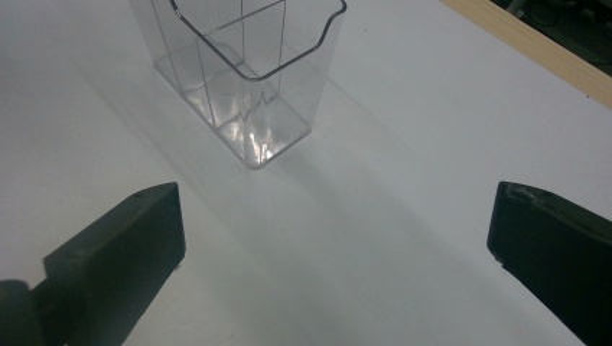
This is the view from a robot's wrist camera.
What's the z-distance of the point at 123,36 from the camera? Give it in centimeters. About 25.3 centimeters.
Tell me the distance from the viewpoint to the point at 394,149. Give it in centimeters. About 23.7 centimeters.
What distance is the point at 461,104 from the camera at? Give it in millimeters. About 268 millimeters.
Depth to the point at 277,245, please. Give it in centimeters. About 19.2 centimeters.
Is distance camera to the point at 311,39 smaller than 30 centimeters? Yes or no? Yes.
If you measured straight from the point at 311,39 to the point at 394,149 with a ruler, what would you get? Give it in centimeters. About 10.5 centimeters.
